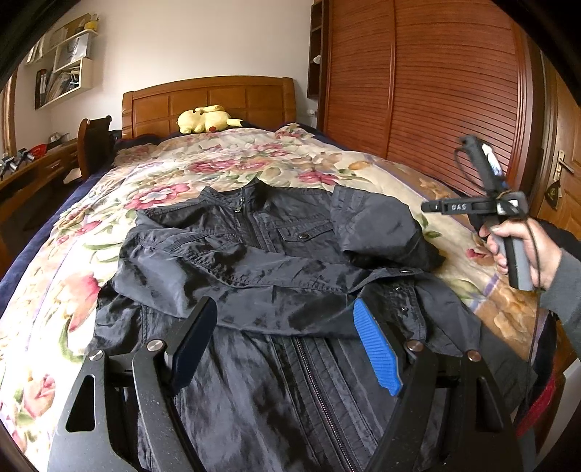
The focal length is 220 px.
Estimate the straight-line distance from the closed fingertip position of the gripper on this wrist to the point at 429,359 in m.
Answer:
0.09

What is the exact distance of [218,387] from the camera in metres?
0.17

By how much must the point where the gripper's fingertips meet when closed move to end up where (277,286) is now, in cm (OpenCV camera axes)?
(-0.9, 2.0, 15.7)

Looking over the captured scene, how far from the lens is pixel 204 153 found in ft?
3.54

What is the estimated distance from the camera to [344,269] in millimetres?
325

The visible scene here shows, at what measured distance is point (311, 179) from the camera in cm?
68.1

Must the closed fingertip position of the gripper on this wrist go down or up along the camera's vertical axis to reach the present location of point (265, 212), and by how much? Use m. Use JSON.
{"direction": "up", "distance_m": 0.102}

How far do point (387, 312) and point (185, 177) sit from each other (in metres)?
0.76

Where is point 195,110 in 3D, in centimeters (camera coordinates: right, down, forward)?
(-62.9, -95.2, 129.1)

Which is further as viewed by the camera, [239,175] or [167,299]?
[239,175]

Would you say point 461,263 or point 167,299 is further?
point 461,263

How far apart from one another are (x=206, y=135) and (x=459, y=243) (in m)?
1.47

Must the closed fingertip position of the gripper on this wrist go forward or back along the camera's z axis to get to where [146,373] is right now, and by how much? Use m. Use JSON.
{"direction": "back", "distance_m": 0.075}

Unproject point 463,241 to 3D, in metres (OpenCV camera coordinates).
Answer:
(0.419, -0.007, 0.401)

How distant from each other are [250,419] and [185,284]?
0.19m

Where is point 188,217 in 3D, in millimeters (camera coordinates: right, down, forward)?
(-200, -57, 436)

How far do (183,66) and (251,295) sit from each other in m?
1.89

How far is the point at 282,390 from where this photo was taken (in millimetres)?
171

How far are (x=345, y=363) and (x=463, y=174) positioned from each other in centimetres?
82.3

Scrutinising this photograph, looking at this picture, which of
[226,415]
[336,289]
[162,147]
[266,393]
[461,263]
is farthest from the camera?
[162,147]

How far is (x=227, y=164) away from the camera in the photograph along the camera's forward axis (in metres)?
0.88

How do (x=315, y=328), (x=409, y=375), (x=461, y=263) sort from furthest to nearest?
(x=461, y=263)
(x=315, y=328)
(x=409, y=375)

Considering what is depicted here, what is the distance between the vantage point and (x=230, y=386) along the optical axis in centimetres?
17.2

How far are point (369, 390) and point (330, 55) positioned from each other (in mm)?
1792

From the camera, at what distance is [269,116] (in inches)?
62.47

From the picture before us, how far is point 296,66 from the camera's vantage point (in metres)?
1.48

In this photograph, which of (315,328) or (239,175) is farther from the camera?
(239,175)
